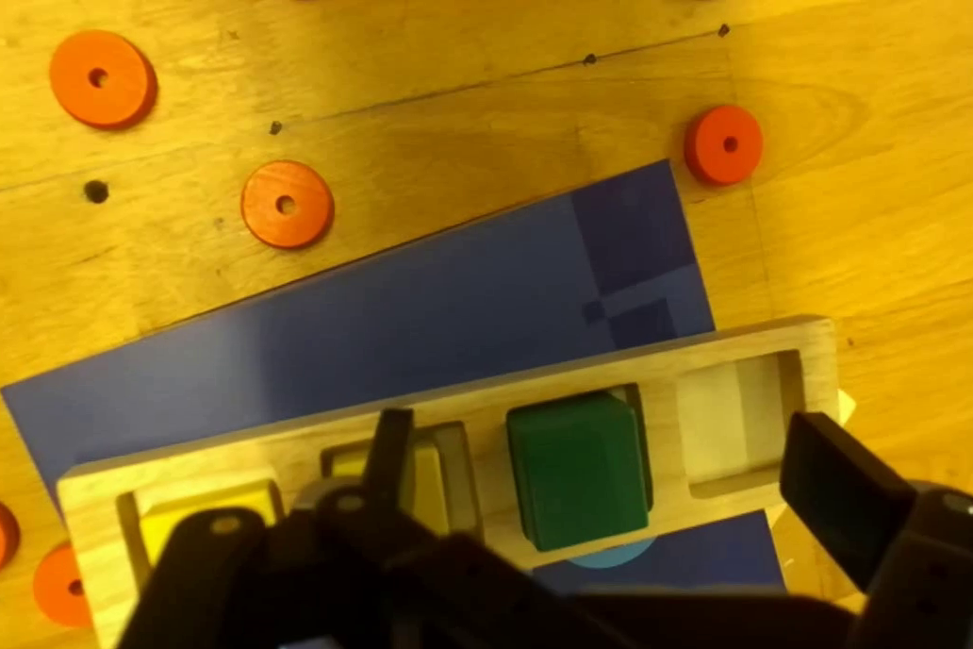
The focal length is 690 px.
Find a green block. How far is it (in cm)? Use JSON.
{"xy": [579, 471], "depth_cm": 18.2}
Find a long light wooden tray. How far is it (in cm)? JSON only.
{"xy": [665, 457], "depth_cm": 20.3}
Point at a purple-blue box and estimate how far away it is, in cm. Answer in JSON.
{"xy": [433, 302], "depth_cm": 19.3}
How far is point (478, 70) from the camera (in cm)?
30.6
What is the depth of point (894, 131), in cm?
35.0
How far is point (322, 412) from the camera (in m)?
0.19
